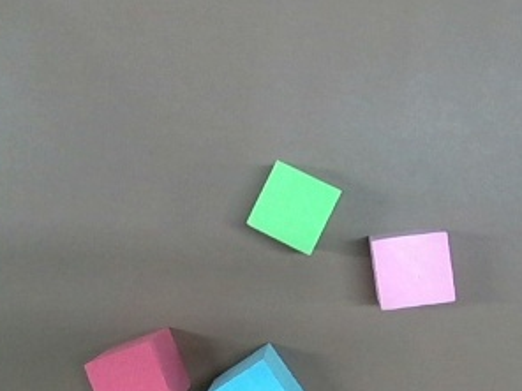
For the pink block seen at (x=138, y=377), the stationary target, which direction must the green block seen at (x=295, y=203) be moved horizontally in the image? left
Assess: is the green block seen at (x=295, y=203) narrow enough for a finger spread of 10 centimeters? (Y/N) Y
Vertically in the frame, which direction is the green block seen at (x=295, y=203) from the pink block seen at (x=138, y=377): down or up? up
